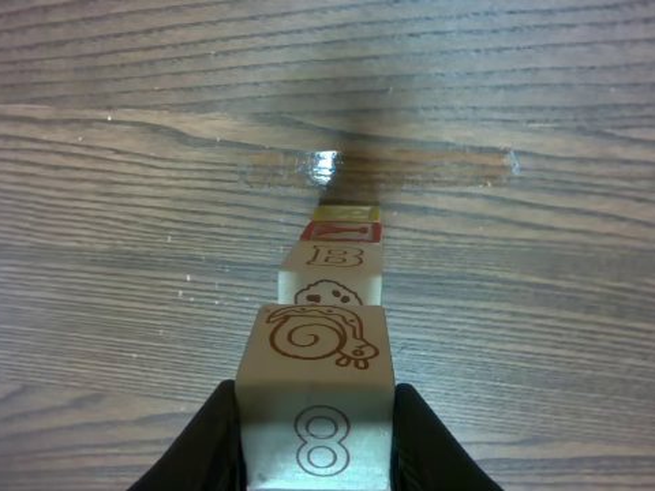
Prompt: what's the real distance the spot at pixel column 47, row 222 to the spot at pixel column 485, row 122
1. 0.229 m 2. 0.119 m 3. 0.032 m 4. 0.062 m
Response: 1

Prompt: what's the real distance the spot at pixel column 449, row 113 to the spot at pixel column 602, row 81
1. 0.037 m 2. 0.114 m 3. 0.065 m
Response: 3

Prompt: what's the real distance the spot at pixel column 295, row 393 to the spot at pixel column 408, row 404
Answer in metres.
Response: 0.021 m

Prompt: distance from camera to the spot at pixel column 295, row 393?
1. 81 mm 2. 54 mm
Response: 1

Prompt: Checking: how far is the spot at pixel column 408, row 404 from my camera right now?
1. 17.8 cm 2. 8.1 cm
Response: 2

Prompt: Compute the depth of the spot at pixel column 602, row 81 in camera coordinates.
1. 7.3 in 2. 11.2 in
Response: 1

